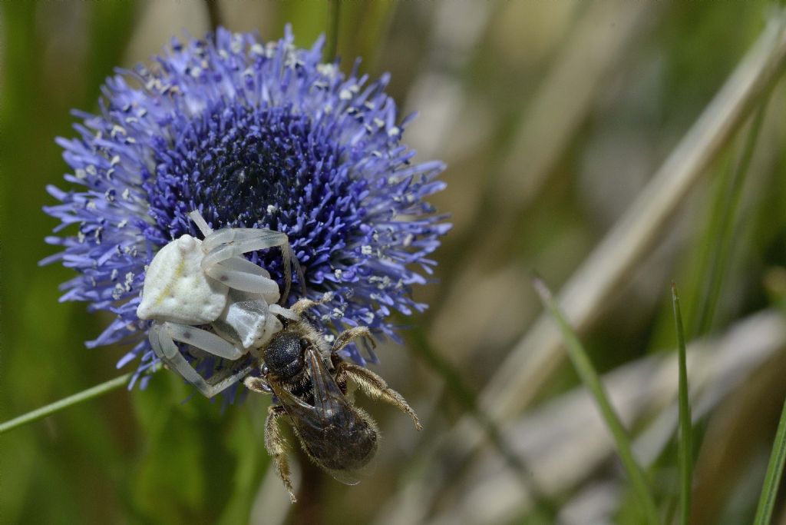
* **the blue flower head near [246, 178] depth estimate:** 2.3 in
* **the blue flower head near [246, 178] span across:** 0.8 in
